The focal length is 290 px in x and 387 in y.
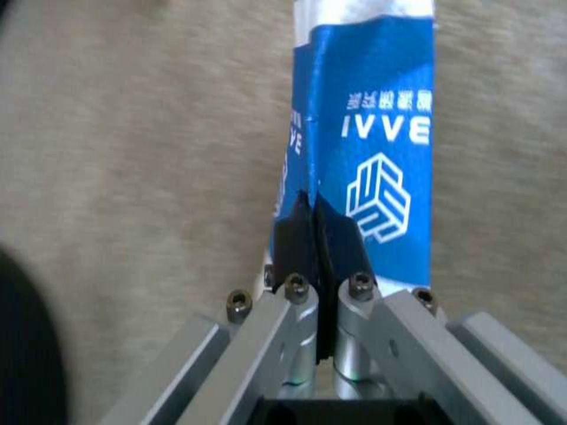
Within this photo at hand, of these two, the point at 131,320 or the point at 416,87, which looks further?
the point at 131,320

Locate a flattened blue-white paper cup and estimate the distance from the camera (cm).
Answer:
(378, 147), 13.3 cm

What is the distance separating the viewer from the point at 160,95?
0.930ft

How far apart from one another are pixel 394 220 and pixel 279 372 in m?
0.079

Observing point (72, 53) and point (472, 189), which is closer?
point (472, 189)

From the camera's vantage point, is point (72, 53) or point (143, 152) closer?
point (143, 152)

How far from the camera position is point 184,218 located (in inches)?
9.01

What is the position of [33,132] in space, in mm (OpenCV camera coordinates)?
(-383, -86, 425)

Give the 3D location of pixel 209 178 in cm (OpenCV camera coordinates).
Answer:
(-6.0, -1.8, 22.4)

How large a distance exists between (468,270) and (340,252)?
2.62 inches

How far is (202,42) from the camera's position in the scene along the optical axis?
10.42 inches

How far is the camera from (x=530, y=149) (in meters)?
0.126

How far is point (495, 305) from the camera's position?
0.398 feet

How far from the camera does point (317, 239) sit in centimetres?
11.9

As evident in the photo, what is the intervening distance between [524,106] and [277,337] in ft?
0.457

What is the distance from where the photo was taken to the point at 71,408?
0.252m

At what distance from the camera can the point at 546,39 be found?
0.434 feet

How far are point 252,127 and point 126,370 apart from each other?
17.8cm
